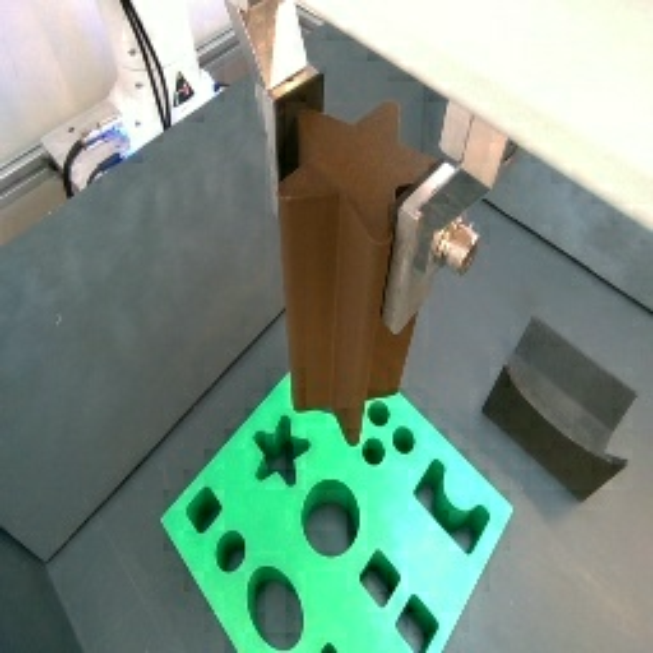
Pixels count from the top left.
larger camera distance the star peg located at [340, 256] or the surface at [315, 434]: The surface at [315, 434]
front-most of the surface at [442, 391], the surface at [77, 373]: The surface at [77, 373]
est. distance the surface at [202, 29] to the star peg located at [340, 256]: 36.2 inches
